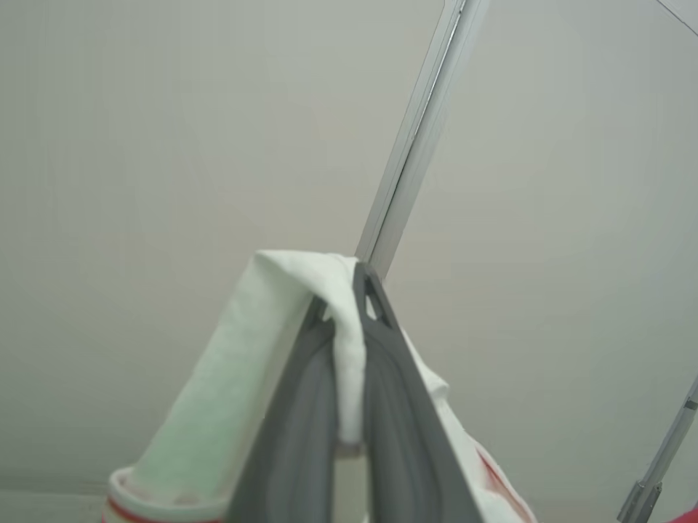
[INFO] camera distance difference the spot at 507,221 vs the spot at 393,62: 0.125 m
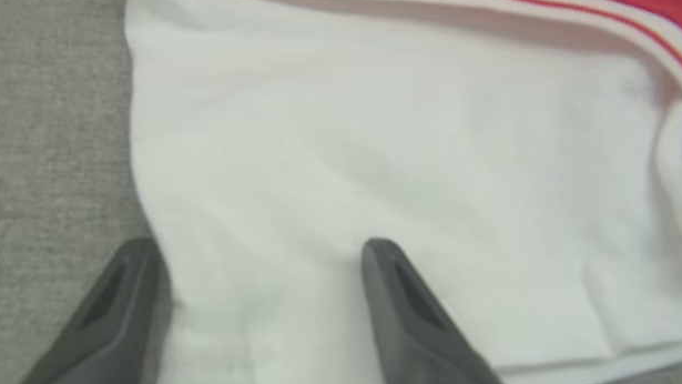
[INFO] camera distance difference the spot at 677,320 vs the spot at 52,317: 0.024 m
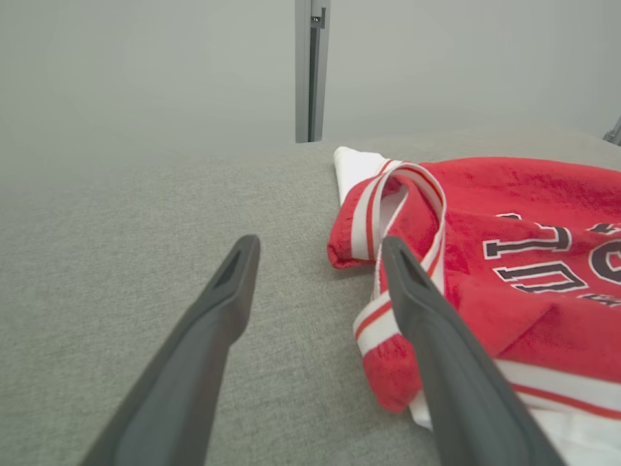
[INFO] camera distance difference the spot at 311,108 vs the spot at 8,380: 0.535 m
